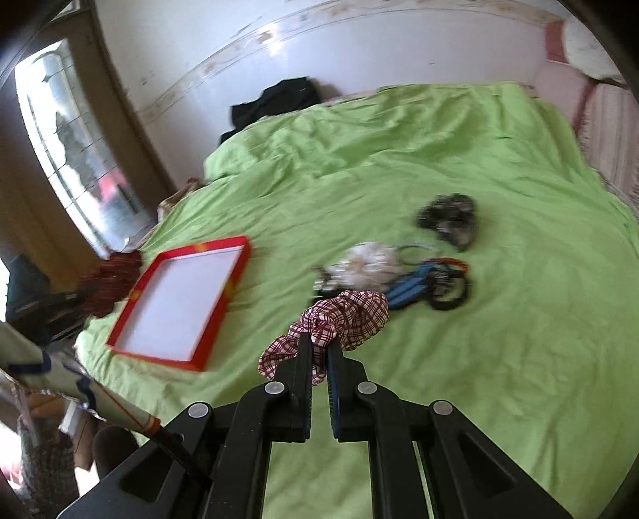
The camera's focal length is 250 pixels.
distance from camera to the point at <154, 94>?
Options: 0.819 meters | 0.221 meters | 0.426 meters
0.819 meters

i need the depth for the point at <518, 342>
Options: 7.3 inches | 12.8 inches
7.3 inches

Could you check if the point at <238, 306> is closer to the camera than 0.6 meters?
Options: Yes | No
Yes

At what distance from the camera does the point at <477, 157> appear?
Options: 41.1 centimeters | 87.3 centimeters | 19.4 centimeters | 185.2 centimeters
41.1 centimeters

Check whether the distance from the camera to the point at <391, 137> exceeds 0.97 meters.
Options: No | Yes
No

